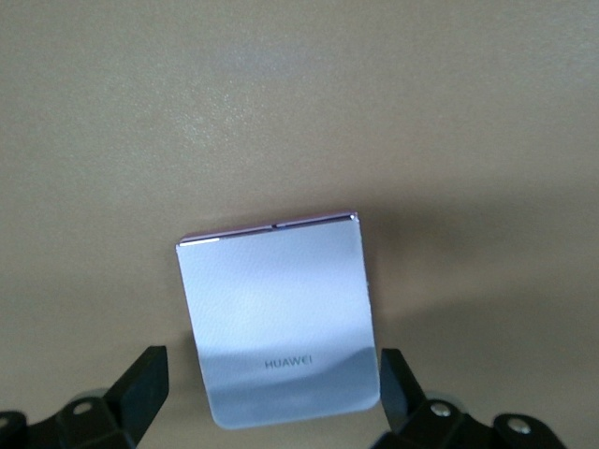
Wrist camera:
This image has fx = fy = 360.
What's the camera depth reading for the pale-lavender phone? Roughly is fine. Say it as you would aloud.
one hundred forty-two millimetres

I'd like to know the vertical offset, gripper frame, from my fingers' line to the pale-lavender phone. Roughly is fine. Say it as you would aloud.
up by twenty-nine millimetres

